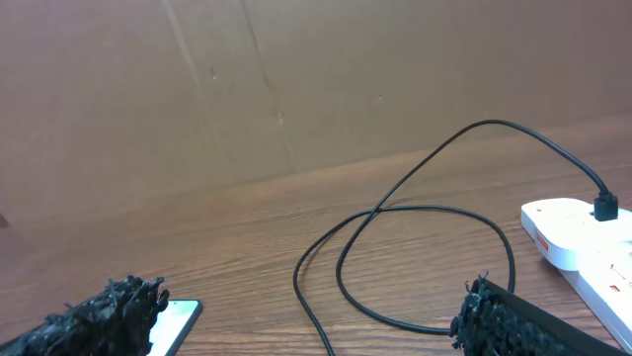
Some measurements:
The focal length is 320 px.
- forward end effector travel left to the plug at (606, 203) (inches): 5.9
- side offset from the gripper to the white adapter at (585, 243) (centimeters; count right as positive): +21.5
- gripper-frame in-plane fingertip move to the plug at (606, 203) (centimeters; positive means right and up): [+23.3, -5.3]
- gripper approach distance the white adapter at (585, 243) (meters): 0.137
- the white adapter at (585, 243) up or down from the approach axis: down
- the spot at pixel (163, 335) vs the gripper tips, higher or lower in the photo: lower
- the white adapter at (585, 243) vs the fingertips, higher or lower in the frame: higher
